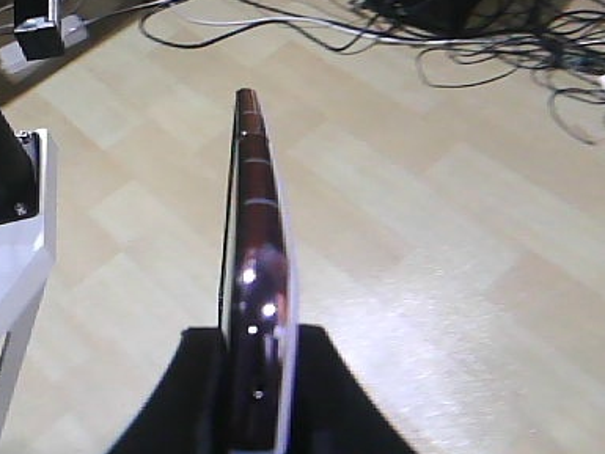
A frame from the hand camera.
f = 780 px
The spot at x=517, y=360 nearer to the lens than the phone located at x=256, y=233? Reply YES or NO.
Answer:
NO
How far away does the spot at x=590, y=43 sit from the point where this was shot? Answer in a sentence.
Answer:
The distance from the camera to the spot at x=590, y=43 is 1.7 meters.
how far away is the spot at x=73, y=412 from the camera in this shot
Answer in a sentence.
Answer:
The depth of the spot at x=73, y=412 is 1.3 meters.
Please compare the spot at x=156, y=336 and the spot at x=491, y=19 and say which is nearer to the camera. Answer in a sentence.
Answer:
Of the spot at x=156, y=336 and the spot at x=491, y=19, the lower depth value goes to the spot at x=156, y=336.
